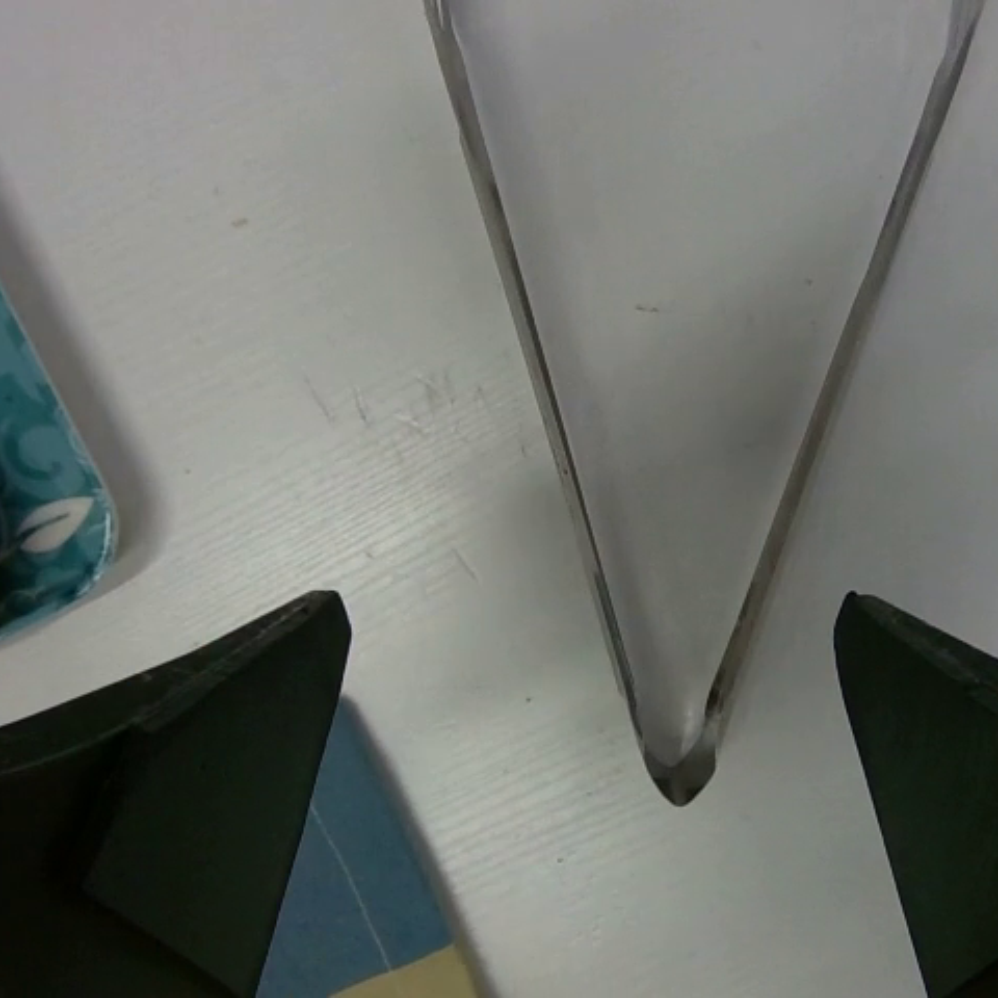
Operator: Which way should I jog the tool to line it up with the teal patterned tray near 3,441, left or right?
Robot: left
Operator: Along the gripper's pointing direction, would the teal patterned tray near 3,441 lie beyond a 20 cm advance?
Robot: No
